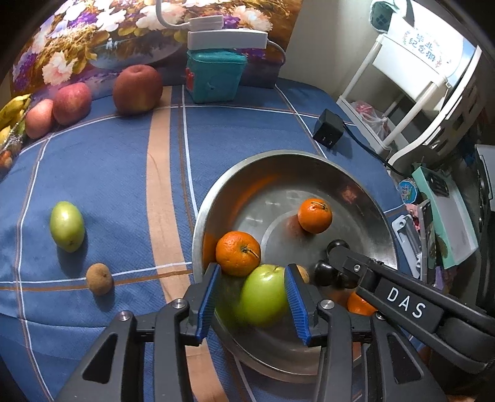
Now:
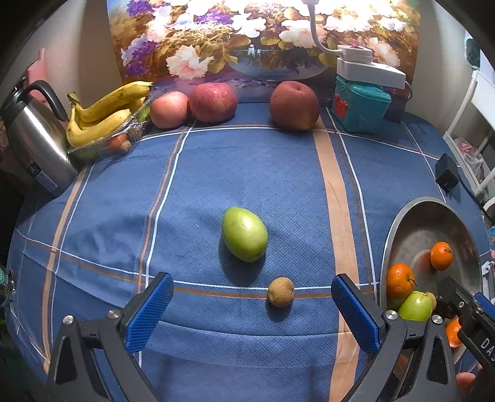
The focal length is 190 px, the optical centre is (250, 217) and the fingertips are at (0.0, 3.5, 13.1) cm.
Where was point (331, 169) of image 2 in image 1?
[159, 143]
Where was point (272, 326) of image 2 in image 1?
[103, 316]
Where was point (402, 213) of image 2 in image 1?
[230, 172]
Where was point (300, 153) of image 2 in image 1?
[133, 135]
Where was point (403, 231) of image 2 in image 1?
[247, 194]
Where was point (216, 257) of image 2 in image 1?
[55, 253]
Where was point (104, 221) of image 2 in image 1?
out of view
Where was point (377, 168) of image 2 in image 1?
[224, 132]
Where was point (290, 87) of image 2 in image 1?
[130, 71]
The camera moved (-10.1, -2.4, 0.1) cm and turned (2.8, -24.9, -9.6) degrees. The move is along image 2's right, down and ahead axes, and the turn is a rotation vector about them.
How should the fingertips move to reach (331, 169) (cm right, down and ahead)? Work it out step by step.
In image 1: (159, 143)
Lens distortion: too large to triangulate
Depth ≈ 21.8 cm
Right of the camera ≈ 10.2 cm
Down from the camera ≈ -6.0 cm
From the fingertips = (right, down, depth) - fingertips = (10.2, -6.0, 21.8) - (0.0, 3.5, 13.1) = (10.2, -9.5, 8.7) cm
Is that point where the fingertips would close? no
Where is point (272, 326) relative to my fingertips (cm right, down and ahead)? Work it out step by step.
In image 1: (103, 316)
Lens distortion: too large to triangulate
Depth ≈ 14.9 cm
Right of the camera ≈ 1.9 cm
Down from the camera ≈ 9.7 cm
From the fingertips = (right, down, depth) - fingertips = (1.9, 9.7, 14.9) - (0.0, 3.5, 13.1) = (1.9, 6.2, 1.8) cm
Is that point where the fingertips would close? no
